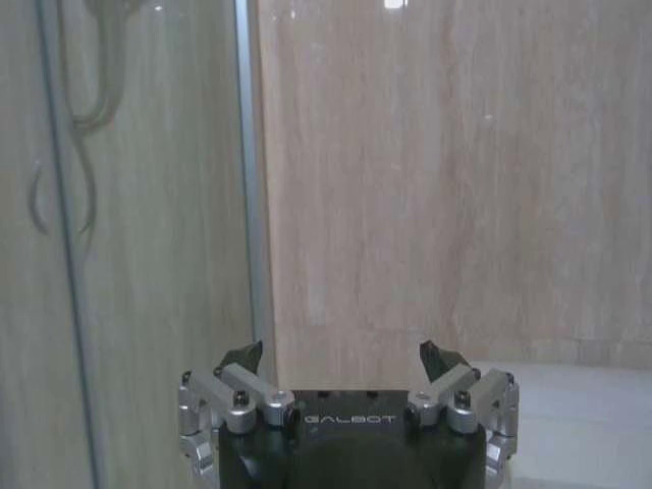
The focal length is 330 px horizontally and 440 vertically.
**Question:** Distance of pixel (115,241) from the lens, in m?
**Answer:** 0.769 meters.

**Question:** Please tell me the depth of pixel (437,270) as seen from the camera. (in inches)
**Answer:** 24.5 inches.

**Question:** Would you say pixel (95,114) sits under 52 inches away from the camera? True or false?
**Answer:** True.

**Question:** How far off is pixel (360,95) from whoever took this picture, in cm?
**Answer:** 62.2 centimeters.

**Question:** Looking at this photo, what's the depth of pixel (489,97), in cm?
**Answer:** 56.7 centimeters.

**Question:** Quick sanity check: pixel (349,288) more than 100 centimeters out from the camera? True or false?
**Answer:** False.

